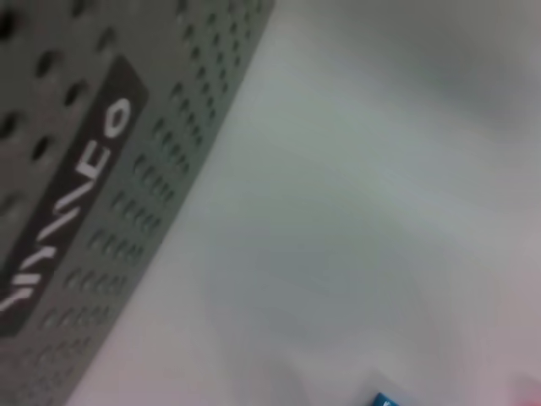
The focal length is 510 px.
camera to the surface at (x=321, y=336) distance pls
19.5 cm
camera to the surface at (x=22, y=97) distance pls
7.1 cm
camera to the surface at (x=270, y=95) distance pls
20.9 cm
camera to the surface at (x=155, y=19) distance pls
9.9 cm
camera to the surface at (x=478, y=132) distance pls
20.8 cm
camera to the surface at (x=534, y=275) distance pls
19.9 cm
